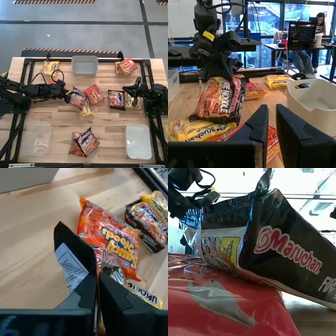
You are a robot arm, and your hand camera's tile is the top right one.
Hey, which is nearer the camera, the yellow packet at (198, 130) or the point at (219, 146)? point at (219, 146)
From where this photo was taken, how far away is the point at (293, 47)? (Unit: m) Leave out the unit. 2.35
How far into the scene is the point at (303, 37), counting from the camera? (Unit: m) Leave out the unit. 2.32
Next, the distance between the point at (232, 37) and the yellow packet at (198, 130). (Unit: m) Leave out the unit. 0.25
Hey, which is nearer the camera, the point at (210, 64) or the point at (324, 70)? point at (210, 64)
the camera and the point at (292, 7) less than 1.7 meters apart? No
